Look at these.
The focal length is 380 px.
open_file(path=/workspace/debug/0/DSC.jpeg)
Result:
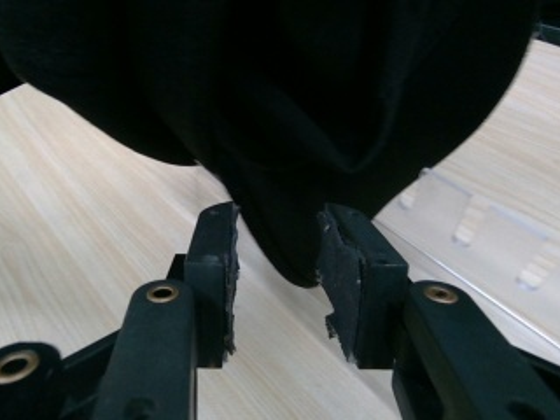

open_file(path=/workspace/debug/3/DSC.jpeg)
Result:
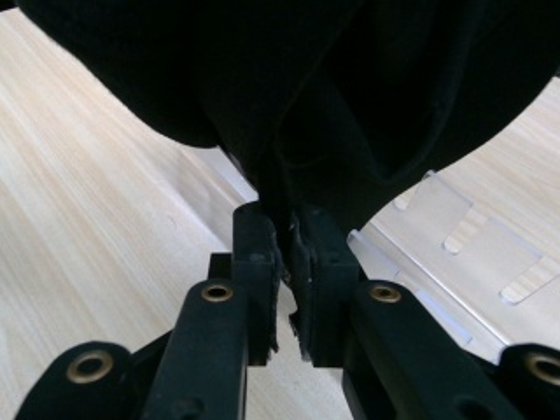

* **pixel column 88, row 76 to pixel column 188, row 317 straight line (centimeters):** 32.3
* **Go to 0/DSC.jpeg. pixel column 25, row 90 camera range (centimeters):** 39.0
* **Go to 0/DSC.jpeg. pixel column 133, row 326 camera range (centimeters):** 5.9
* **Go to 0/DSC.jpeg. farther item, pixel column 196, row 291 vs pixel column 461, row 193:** pixel column 461, row 193
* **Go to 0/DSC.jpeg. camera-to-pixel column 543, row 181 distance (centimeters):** 30.8
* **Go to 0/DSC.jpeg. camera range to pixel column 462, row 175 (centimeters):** 31.1
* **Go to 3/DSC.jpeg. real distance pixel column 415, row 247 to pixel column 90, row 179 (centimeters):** 22.5
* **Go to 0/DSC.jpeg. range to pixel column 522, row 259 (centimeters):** 21.4
